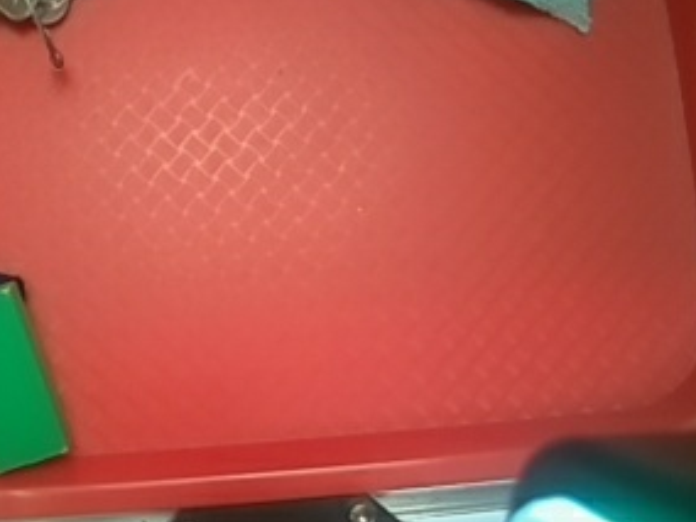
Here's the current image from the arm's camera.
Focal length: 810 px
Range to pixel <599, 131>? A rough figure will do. Close to 31 cm.
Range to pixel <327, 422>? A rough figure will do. Close to 28 cm.
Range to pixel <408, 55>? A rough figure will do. Close to 30 cm.
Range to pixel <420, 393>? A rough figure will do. Close to 29 cm.
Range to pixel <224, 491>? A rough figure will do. Close to 26 cm.
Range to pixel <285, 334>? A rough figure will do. Close to 28 cm.
